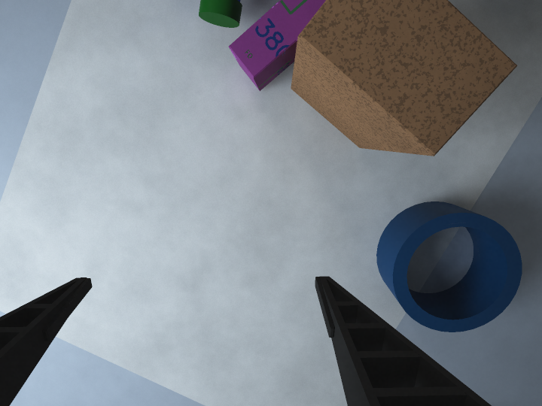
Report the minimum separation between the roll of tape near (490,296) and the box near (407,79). approximately 6.9cm
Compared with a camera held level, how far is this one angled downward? approximately 79°
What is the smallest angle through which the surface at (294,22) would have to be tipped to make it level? approximately 0°
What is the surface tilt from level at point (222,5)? approximately 16°
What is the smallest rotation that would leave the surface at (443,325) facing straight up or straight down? approximately 0°
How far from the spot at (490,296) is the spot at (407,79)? approximately 21.8cm
